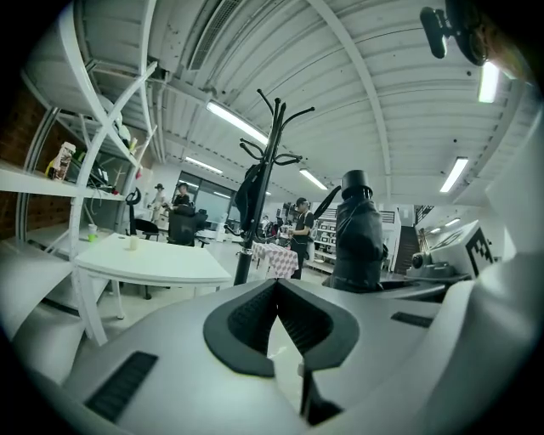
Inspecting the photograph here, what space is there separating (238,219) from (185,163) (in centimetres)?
305.2

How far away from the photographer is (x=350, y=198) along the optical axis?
0.139 m

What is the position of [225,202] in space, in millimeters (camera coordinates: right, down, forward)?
(-1981, -562, 5094)

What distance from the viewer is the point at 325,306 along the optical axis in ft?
0.202

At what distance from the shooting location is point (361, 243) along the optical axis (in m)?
0.103

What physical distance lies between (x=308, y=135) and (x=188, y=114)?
2.446 meters

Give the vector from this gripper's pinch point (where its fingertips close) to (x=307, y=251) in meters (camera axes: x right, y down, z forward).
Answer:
(0.606, 0.588, 2.167)

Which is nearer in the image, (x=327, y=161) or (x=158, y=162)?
(x=327, y=161)

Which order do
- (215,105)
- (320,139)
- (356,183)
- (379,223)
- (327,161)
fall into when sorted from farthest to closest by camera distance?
(327,161) → (320,139) → (215,105) → (356,183) → (379,223)

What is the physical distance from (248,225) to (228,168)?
417.6 centimetres

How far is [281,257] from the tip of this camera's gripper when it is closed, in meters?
1.913

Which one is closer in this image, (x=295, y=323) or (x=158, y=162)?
(x=295, y=323)

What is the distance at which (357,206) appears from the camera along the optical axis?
12.3cm

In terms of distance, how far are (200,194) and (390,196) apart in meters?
6.491

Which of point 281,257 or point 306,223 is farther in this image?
point 306,223

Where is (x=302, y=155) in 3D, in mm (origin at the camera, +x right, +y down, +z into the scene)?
(643, -1394, 2727)

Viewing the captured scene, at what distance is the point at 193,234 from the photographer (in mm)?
1989

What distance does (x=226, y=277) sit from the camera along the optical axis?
676 millimetres

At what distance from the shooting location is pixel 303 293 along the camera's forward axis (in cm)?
7.9

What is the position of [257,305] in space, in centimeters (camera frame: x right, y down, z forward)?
(-1.1, 6.1, 7.7)

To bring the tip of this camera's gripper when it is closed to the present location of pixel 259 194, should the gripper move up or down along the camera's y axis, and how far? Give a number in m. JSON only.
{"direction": "up", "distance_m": 0.141}

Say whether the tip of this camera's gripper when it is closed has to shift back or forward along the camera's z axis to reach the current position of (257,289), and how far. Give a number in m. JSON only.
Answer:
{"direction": "back", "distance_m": 0.025}

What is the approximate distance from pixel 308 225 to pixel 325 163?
1658 millimetres

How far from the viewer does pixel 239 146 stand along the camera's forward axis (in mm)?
2944

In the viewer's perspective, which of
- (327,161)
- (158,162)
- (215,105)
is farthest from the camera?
(158,162)

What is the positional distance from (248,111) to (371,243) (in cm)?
253.7

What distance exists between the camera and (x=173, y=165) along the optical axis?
383.2 centimetres
